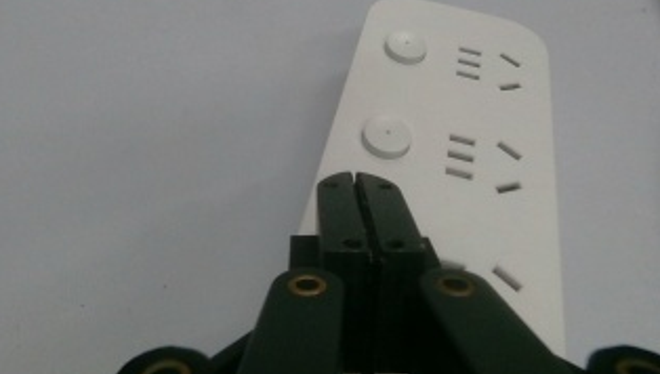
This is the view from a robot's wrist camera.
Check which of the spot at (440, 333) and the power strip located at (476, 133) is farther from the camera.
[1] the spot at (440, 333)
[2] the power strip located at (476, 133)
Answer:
[2] the power strip located at (476, 133)
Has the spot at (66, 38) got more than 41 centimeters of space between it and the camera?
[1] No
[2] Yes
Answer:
[1] No
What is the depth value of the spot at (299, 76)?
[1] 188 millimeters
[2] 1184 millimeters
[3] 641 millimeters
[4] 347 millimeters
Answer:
[1] 188 millimeters
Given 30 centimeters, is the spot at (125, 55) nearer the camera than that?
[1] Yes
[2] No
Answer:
[1] Yes
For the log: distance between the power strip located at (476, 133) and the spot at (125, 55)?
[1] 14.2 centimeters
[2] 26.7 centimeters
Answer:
[1] 14.2 centimeters
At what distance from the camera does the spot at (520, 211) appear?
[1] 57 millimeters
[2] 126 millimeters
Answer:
[2] 126 millimeters
